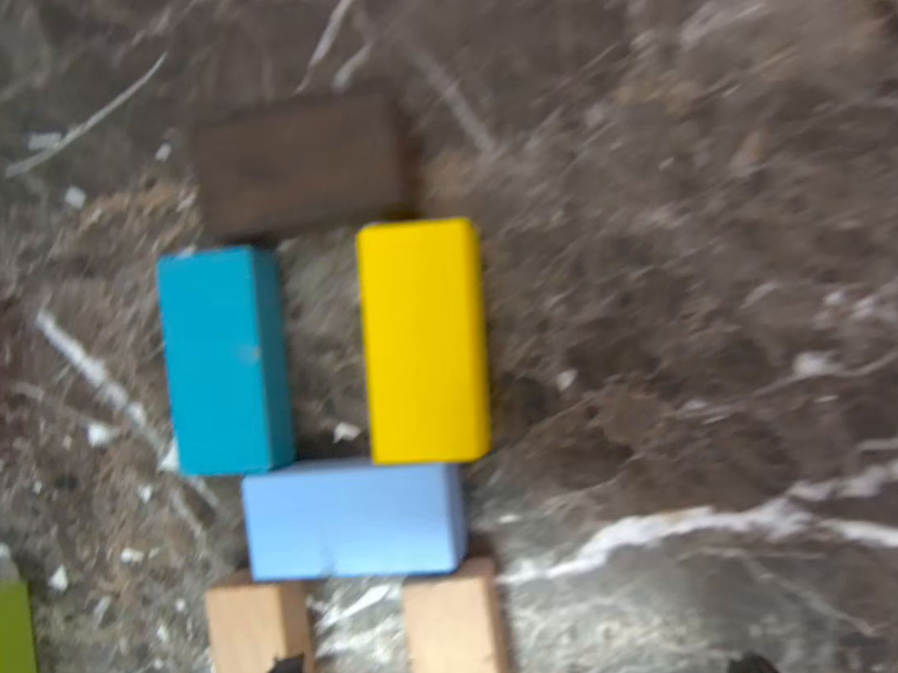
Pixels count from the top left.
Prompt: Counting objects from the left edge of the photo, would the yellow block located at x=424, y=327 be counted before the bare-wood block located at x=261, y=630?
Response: No

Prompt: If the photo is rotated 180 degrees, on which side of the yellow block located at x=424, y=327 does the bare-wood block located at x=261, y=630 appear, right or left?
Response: Right

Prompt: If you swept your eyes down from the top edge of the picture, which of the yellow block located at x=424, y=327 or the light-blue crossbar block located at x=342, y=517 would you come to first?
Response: The yellow block

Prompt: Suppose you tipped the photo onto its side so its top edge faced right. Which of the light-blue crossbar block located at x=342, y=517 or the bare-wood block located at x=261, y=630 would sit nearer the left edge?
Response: The bare-wood block

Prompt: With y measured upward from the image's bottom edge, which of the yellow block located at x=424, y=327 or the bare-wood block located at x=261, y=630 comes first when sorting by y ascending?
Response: The bare-wood block

